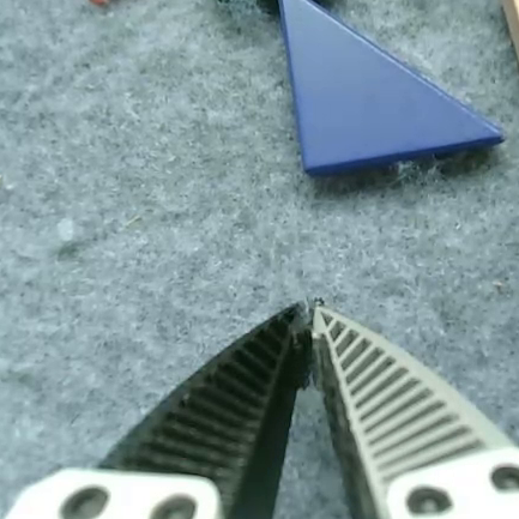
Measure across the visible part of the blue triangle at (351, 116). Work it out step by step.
Real span ≈ 3.3 cm
Edges: (312, 175), (393, 57)
Span in the image = √((393 - 312)² + (175 - 57)²) = 143 px
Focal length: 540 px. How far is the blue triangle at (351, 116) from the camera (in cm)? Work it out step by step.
Distance from the camera = focal length × real span / span in the image = 540 × 3.3 / 143 = 12.5 cm
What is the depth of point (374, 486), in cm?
7.7
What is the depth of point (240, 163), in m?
0.138
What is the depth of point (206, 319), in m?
0.137
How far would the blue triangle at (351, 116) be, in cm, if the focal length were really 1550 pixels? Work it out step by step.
Distance from the camera = focal length × real span / span in the image = 1550 × 3.3 / 143 = 35.8 cm
